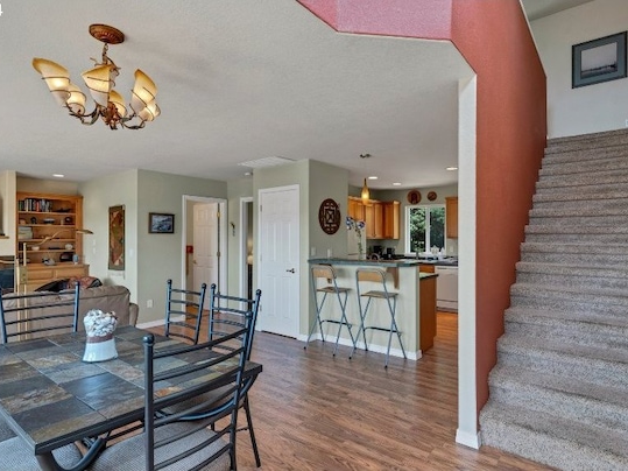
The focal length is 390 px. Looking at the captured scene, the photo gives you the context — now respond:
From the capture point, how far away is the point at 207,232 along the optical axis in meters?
7.09

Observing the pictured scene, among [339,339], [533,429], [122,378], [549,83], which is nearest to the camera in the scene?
[122,378]

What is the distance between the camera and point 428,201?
810 centimetres

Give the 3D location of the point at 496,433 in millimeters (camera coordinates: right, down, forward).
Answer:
(1129, 1218, 2370)

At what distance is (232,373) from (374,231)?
7.04 m

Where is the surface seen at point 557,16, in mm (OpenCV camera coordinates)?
(3745, -3357, 5890)

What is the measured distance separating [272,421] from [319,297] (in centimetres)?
228

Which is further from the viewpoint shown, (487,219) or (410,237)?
(410,237)

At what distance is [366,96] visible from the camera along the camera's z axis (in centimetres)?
278

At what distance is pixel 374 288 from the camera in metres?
4.50

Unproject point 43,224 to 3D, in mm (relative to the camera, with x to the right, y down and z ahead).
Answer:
(-4612, -189, 6697)

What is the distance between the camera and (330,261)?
4.53 m

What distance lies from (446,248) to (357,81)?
238 inches

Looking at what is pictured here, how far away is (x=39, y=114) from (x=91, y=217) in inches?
153

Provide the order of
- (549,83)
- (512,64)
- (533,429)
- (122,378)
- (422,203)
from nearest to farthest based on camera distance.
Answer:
(122,378) → (533,429) → (512,64) → (549,83) → (422,203)

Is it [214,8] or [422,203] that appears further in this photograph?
[422,203]

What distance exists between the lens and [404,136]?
3895 millimetres

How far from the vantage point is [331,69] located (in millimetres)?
2334

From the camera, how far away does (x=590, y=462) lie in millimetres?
2068

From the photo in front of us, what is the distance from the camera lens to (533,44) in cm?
425

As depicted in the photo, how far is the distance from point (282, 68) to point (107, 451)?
2.09 metres

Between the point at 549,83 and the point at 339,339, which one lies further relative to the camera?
the point at 549,83

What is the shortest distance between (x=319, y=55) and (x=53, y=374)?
202 centimetres
